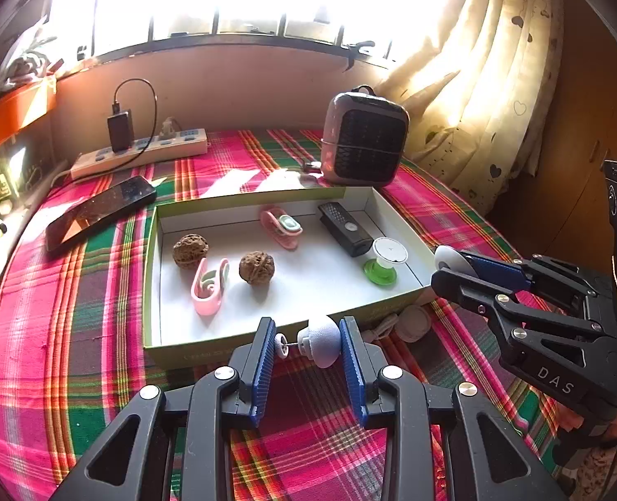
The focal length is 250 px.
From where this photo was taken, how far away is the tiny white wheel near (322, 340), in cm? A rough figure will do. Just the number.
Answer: 10
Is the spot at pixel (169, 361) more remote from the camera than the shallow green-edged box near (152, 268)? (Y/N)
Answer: N
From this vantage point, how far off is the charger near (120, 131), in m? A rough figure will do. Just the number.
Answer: 0.29
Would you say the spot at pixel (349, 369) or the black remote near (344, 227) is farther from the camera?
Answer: black remote near (344, 227)
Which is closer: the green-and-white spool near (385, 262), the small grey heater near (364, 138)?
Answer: green-and-white spool
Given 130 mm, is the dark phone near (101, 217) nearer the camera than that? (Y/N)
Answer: N
